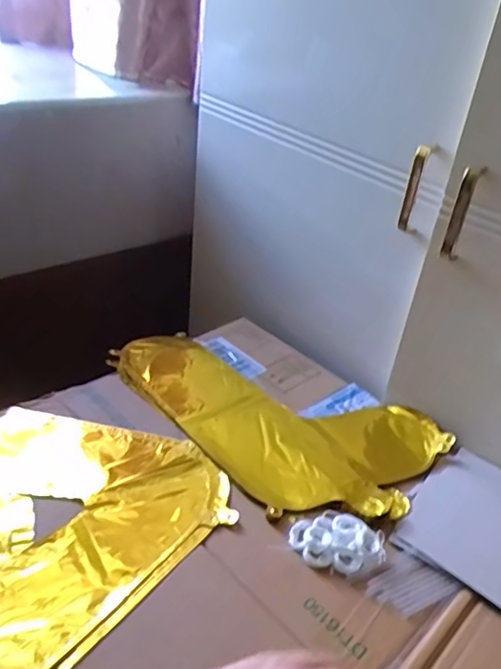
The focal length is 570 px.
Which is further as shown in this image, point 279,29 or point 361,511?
point 279,29

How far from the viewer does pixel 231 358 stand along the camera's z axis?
80.3 cm

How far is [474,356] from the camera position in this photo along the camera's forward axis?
0.665 m

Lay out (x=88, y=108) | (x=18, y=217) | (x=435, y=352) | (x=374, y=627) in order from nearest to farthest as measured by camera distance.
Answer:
(x=374, y=627) < (x=435, y=352) < (x=88, y=108) < (x=18, y=217)

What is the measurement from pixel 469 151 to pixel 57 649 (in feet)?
1.928

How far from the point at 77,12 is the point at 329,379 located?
3.263 feet

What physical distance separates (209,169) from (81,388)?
1.500ft

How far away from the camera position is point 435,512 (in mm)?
601

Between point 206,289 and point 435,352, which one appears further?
point 206,289

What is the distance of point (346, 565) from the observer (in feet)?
1.757

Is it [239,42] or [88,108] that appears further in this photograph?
[239,42]

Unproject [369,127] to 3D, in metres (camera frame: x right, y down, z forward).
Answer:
(0.295, -0.510, 1.407)

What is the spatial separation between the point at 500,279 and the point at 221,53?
72.9 cm

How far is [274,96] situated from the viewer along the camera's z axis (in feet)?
4.178

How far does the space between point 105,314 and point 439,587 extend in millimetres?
718

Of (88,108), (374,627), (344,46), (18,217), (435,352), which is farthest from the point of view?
(344,46)

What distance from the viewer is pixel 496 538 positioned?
0.582 metres

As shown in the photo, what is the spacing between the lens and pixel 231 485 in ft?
1.979

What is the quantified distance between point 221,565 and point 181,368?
0.333 m

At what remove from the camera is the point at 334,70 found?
1324 mm

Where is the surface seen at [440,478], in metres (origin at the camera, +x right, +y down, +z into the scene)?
(0.218, 0.165, 0.646)

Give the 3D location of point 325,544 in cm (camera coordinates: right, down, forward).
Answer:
(7.3, 20.2, 54.3)

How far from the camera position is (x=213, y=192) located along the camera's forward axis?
1.017 metres
